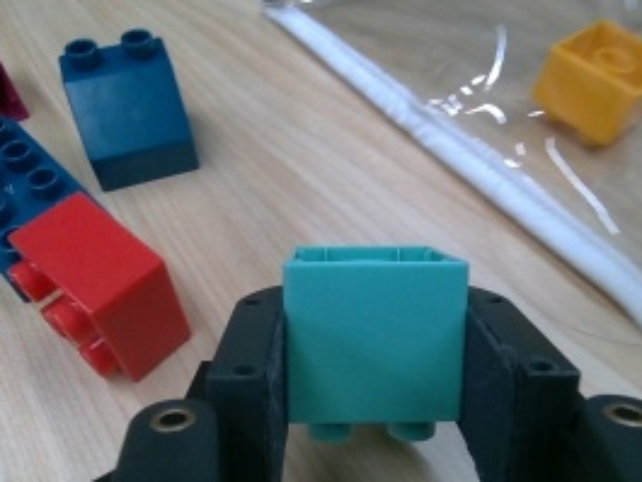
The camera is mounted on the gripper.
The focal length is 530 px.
<question>Cropping slivers off the image's lower edge, which object is lost sooner, the orange block at (604,81) or the teal block at (371,347)?</question>
<answer>The teal block.</answer>
<question>Tracing a straight line with your finger from the orange block at (604,81) toward the teal block at (371,347), do you move left or right?</question>
<answer>Left.</answer>
<question>In a pixel editor, which arrow, right or left, would you hold to drag a marker placed on the teal block at (371,347) over to the orange block at (604,81)?</question>
<answer>Right.</answer>
<question>Suppose a cable pulls the teal block at (371,347) and the orange block at (604,81) toward the lens at the same speed. Does the orange block at (604,81) arrive first?</question>
<answer>No.</answer>
